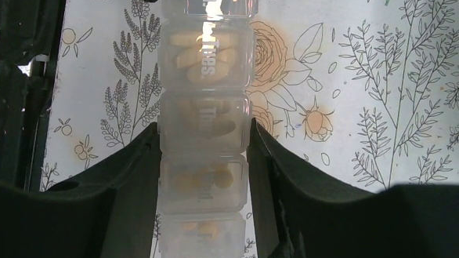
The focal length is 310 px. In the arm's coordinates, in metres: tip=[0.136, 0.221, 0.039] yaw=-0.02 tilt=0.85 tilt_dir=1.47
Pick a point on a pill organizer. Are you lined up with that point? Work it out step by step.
Pill organizer: at (195, 241)
Spot straight below the gripper: (205, 129)
Error right in the image ≈ -0.005 m
Error up in the image ≈ -0.052 m
Image right, in the arm's axes = (cos(yaw), sin(yaw)) = (cos(-0.02), sin(-0.02)) = (1.000, -0.020)
Image up, in the arm's axes = (-sin(yaw), cos(yaw)) = (0.020, 1.000)
Move = error right × image right + error up × image up = -0.005 × (1.000, -0.020) + (-0.052) × (0.020, 1.000) = (-0.006, -0.052) m
Goal = tip + move = (0.136, 0.221) + (-0.006, -0.052) = (0.130, 0.169) m
Length of the move = √((-0.006)² + (-0.052)²) = 0.052 m
Lined up (within 0.02 m)? 0.052 ≥ 0.02, so no
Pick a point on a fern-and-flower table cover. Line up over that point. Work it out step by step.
Fern-and-flower table cover: at (355, 88)
Spot straight below the gripper: (205, 129)
Error right in the image ≈ 0.091 m
Error up in the image ≈ 0.020 m
Image right, in the arm's axes = (cos(yaw), sin(yaw)) = (cos(-0.02), sin(-0.02)) = (1.000, -0.020)
Image up, in the arm's axes = (-sin(yaw), cos(yaw)) = (0.020, 1.000)
Move = error right × image right + error up × image up = 0.091 × (1.000, -0.020) + 0.020 × (0.020, 1.000) = (0.091, 0.018) m
Goal = tip + move = (0.136, 0.221) + (0.091, 0.018) = (0.227, 0.239) m
Length of the move = √(0.091² + 0.018²) = 0.093 m
Lined up to begin with (within 0.02 m)? 0.093 ≥ 0.02, so no
